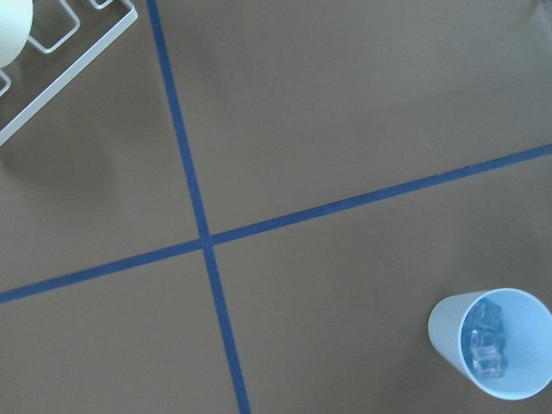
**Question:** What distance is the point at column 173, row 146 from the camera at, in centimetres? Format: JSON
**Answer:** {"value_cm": 39.5}

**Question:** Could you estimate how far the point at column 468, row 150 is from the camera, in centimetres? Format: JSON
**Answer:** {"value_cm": 40.7}

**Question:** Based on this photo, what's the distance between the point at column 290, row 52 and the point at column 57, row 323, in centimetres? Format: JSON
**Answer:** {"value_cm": 34.5}

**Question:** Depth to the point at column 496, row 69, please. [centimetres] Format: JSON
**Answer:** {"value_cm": 41.7}

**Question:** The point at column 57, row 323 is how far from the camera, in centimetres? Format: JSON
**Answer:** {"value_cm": 37.1}

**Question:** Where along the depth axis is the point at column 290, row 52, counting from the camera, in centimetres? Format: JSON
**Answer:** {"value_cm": 41.0}

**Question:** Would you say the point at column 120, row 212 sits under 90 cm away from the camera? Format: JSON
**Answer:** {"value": true}

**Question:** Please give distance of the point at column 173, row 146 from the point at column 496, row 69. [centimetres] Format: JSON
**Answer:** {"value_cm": 34.1}

